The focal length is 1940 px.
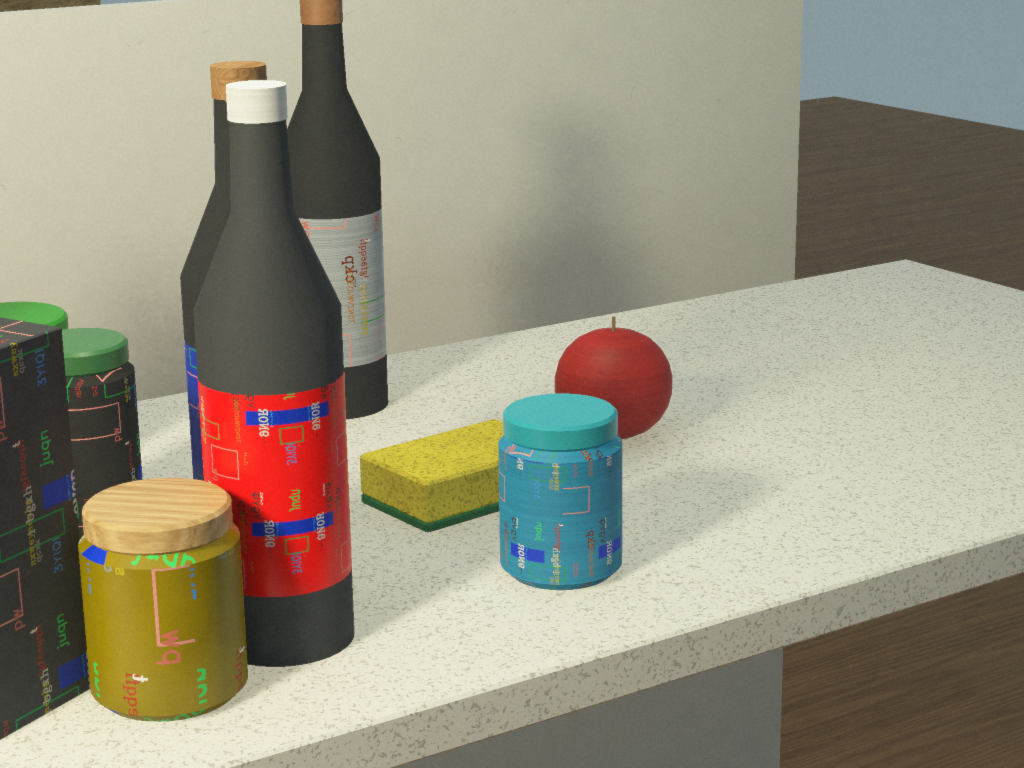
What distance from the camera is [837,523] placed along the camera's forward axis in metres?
1.21

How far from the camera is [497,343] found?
160.8 centimetres

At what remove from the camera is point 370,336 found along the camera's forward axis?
4.632ft

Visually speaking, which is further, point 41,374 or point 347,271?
point 347,271

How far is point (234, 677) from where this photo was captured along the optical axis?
0.97 m

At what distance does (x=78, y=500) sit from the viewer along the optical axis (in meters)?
1.17

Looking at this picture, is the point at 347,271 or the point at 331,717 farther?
the point at 347,271

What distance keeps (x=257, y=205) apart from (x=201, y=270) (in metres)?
0.09

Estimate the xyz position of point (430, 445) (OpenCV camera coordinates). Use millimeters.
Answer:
(-53, 40, 1258)

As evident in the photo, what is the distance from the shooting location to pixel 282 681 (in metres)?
1.00

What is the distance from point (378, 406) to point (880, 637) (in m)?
1.42

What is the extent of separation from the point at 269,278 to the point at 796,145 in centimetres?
112.3

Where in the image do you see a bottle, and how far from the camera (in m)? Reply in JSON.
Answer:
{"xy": [276, 398], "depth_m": 0.977}

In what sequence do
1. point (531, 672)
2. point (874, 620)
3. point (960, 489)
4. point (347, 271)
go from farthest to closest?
1. point (874, 620)
2. point (347, 271)
3. point (960, 489)
4. point (531, 672)

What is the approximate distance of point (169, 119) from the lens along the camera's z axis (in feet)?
5.30

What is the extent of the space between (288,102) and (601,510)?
2.283ft

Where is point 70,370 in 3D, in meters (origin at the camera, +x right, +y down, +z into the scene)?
(-0.263, -0.008, 1.153)

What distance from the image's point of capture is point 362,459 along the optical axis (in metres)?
1.24
